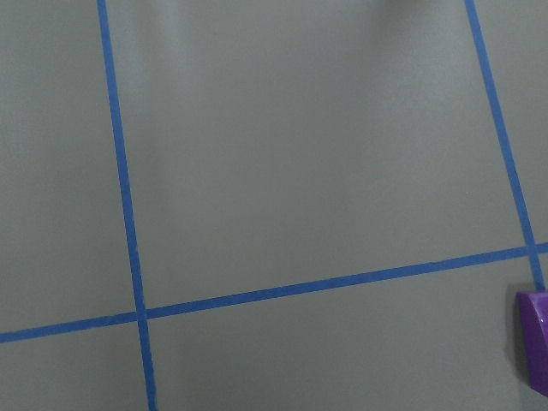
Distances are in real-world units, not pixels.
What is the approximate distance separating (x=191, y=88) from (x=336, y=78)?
0.514 ft

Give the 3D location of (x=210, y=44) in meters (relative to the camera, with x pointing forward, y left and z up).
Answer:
(0.434, 0.070, 0.178)

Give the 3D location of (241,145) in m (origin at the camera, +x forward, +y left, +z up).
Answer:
(0.422, 0.035, 0.066)

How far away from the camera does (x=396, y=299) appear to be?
40.1 cm

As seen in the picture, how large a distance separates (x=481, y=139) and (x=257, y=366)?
32.7cm

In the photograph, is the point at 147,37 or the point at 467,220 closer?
the point at 467,220

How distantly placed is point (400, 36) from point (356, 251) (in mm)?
236

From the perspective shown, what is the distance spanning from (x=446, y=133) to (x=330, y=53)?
150 millimetres

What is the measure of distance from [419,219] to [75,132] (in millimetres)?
375

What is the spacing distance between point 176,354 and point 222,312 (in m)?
0.062

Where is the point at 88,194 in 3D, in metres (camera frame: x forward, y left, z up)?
(0.421, 0.196, 0.014)

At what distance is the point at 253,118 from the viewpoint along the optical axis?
16.71 inches

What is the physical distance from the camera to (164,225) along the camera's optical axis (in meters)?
0.415

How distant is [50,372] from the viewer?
403 millimetres

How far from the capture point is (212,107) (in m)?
0.427

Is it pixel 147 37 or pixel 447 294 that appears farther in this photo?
pixel 147 37

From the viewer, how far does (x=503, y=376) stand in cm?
39.0

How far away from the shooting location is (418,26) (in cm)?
43.0

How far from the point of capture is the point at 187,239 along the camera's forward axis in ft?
1.355

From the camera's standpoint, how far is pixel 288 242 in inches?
16.13
